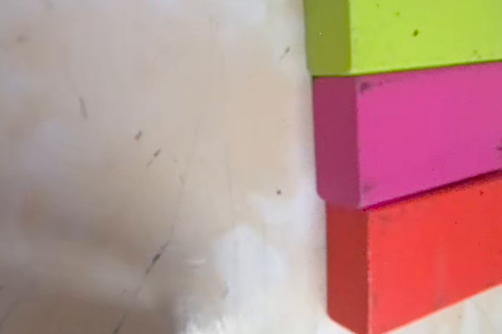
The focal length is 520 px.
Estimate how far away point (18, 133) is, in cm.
9.0
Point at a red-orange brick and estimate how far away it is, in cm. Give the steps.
Location: (418, 252)
Endpoints: (412, 197), (434, 311)
Apparent size = sqrt((434 - 412)^2 + (311 - 197)^2) = 116 px
True size: about 3.0 cm
Depth = focal length * true size / apparent size = 520 * 3.0 / 116 = 13.4 cm
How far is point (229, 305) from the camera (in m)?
0.117
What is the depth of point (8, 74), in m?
0.088
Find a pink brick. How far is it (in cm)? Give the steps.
Location: (408, 130)
Endpoints: (409, 71), (419, 192)
Apparent size = sqrt((419 - 409)^2 + (192 - 71)^2) = 121 px
True size: about 2.7 cm
Depth = focal length * true size / apparent size = 520 * 2.7 / 121 = 11.6 cm
